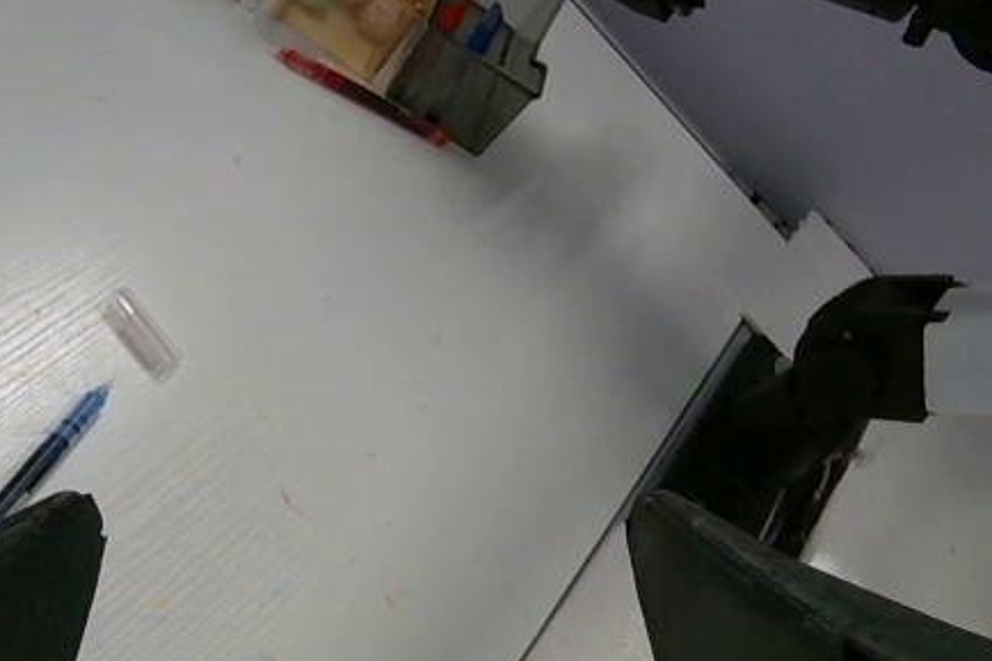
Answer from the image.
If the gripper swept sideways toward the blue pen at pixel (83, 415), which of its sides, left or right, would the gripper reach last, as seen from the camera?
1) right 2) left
2
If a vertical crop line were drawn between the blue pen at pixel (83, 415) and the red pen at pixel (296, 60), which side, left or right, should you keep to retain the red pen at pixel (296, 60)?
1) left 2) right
2
